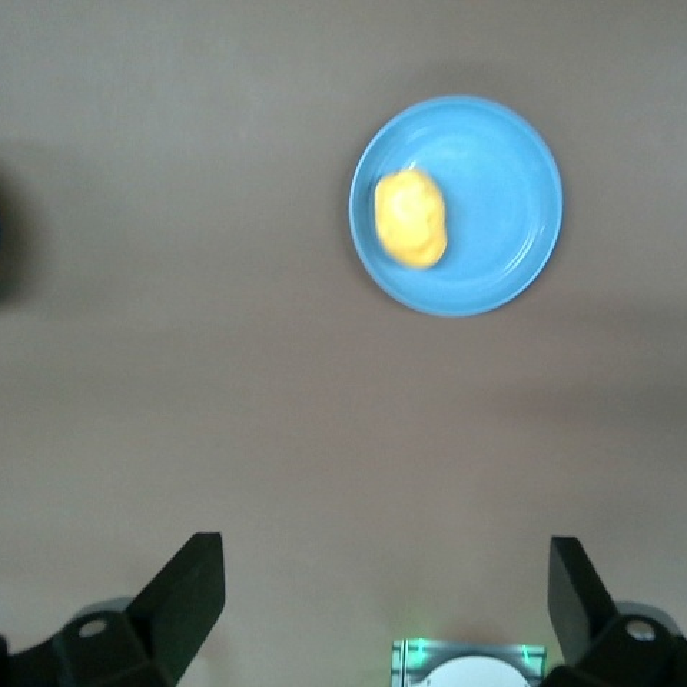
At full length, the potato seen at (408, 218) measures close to 9.0 centimeters.
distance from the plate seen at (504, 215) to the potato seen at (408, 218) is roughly 10.2 centimeters
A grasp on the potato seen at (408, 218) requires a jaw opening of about 6.4 centimeters.
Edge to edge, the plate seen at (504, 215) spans 20.2 centimeters.
